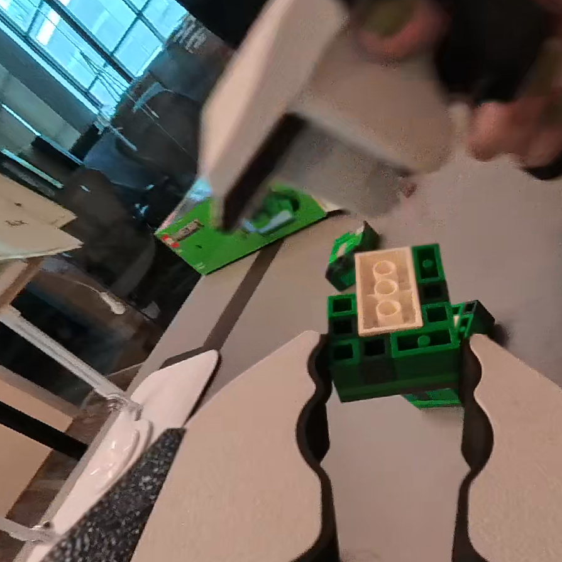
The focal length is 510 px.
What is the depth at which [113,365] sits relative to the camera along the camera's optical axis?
392.8 centimetres

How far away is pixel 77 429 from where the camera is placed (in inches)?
139.64

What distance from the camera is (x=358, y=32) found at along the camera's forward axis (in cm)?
14.6

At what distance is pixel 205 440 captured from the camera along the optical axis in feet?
0.302

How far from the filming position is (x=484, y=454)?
3.25 inches

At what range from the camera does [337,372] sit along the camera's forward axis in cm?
12.1

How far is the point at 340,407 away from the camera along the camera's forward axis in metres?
0.282

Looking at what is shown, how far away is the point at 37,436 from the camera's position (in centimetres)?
149.4

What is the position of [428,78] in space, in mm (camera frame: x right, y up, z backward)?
(43, 55, -151)

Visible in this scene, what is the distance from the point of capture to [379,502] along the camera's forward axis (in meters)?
0.208
